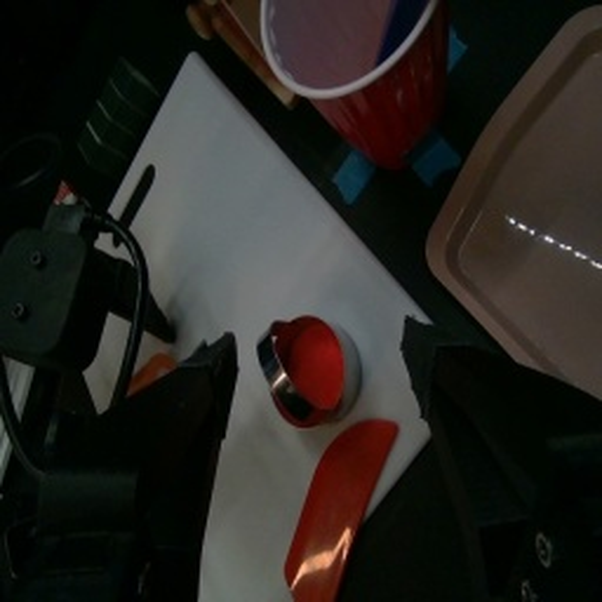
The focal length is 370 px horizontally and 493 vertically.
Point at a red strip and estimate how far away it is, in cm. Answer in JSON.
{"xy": [342, 506], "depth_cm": 26.7}
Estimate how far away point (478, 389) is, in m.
0.09
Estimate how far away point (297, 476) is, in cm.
29.3
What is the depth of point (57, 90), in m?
0.64
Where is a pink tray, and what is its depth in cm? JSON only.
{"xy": [530, 212], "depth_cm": 23.7}
